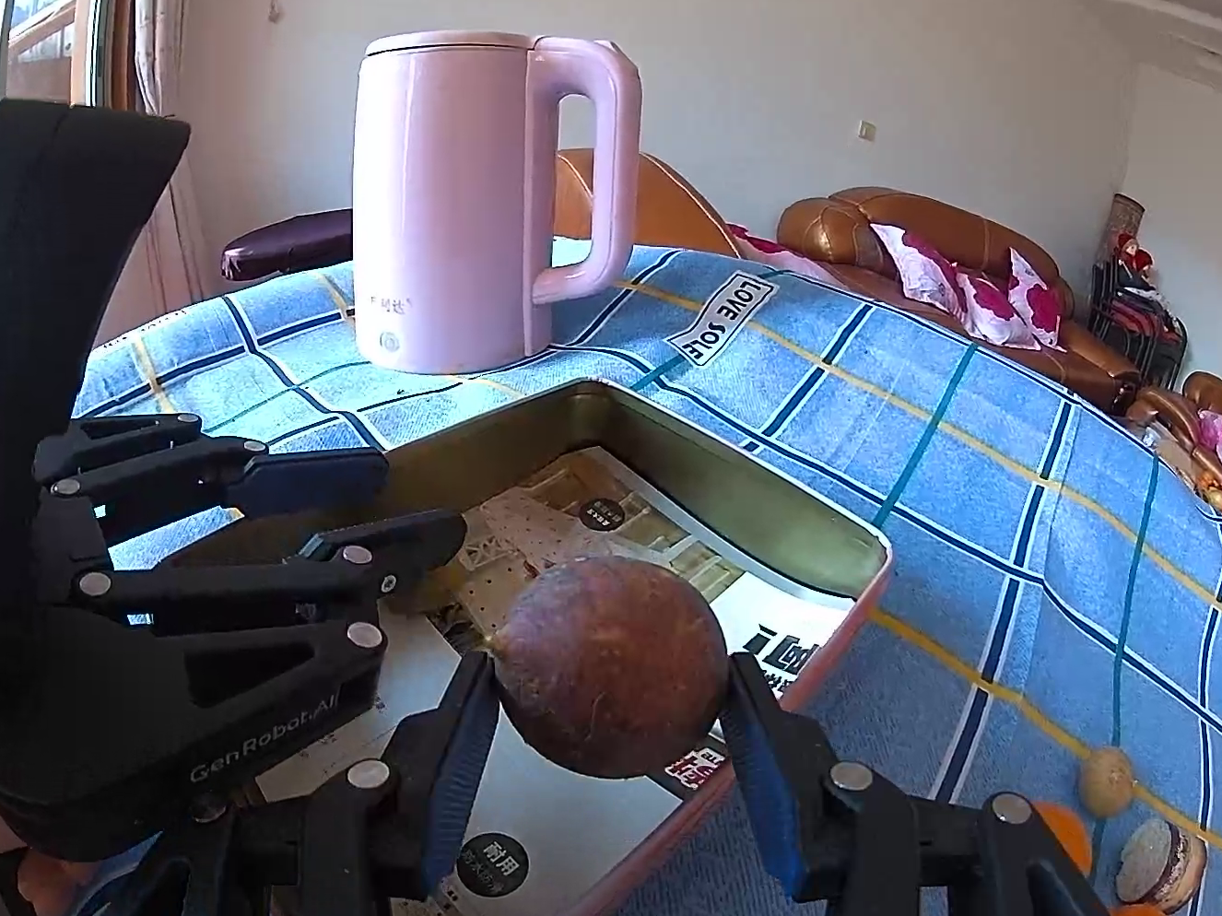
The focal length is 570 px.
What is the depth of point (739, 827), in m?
0.141
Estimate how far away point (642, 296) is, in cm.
38.9
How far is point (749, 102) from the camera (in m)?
1.805
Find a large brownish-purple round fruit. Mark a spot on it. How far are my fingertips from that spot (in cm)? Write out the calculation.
Where the fingertips would meet: at (609, 674), depth ~ 12.9 cm
Large brownish-purple round fruit: at (610, 655), depth ~ 9.6 cm
Forward = object depth - fingertip depth = 9.6 - 12.9 = -3.3 cm
Right of the fingertips ~ 0.0 cm
Down from the fingertips ~ -1.3 cm
Straight-line distance = sqrt(forward**2 + right**2 + down**2) = sqrt((-3.3)**2 + 0.0**2 + (-1.3)**2) = 3.5 cm
